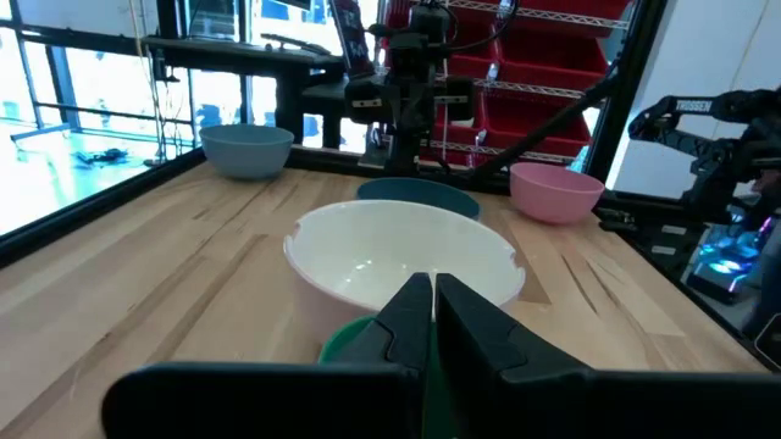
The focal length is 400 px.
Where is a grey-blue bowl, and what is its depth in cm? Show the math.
Position in the image: (245, 148)
Endpoints: (204, 151), (289, 151)
Size in the image = 289 - 204 = 85 px
Real size ~ 13.0 cm
Depth = focal length * real size / size in the image = 400 * 13.0 / 85 = 61.2 cm
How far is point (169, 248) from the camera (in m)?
0.433
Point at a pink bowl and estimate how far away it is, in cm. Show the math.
Position in the image: (554, 193)
Endpoints: (510, 184), (594, 205)
Size in the image = sqrt((594 - 510)**2 + (205 - 184)**2) = 87 px
Real size ~ 13.0 cm
Depth = focal length * real size / size in the image = 400 * 13.0 / 87 = 59.8 cm
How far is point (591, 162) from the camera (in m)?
0.743
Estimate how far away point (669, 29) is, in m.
2.402
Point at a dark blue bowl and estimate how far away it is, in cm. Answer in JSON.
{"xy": [419, 190], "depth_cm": 57.1}
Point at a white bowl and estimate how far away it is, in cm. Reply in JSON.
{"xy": [361, 243], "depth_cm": 37.6}
